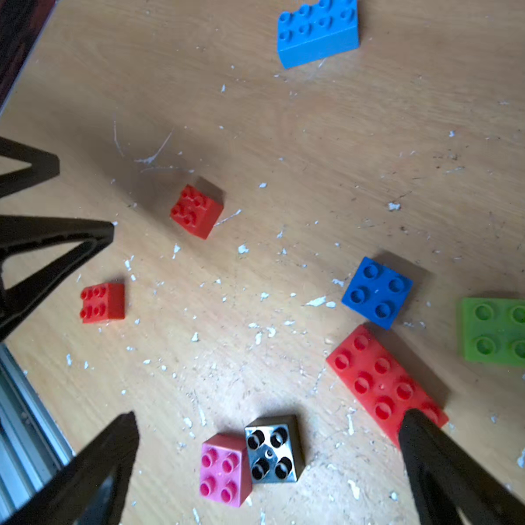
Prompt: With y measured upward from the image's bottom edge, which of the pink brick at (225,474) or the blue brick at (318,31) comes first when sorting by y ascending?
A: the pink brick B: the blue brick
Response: A: the pink brick

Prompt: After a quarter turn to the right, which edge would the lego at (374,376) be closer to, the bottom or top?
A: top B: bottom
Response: B: bottom

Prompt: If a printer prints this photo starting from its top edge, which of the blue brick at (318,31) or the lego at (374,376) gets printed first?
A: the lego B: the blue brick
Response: B: the blue brick

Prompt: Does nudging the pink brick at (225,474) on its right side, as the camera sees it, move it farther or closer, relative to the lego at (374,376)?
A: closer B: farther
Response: B: farther

